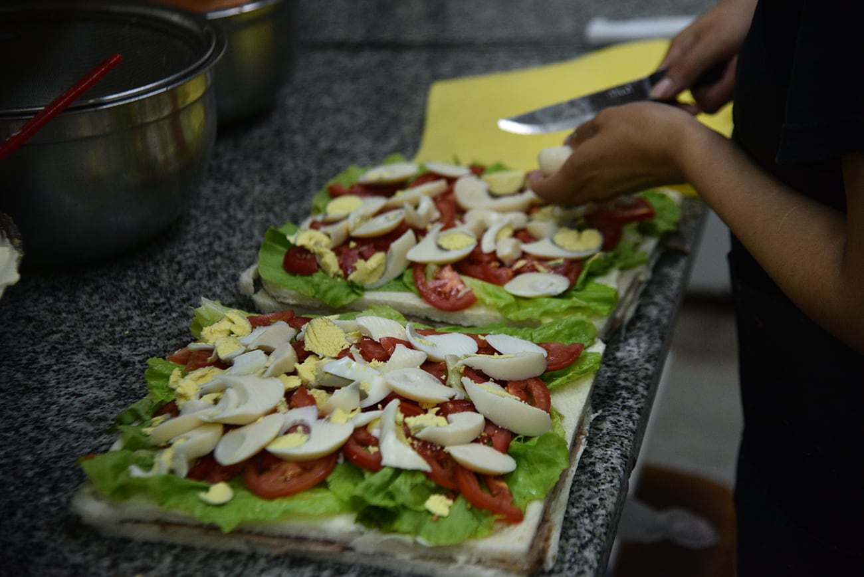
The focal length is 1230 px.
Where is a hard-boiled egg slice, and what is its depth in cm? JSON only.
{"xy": [567, 244], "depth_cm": 90.2}
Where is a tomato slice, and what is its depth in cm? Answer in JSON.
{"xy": [285, 474], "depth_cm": 69.8}
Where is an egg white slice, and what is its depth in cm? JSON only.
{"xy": [507, 409], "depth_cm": 72.1}
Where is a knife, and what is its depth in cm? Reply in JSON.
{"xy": [593, 104], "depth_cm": 94.1}
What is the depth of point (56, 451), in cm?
75.1
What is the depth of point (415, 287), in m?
0.879
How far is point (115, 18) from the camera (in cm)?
93.1
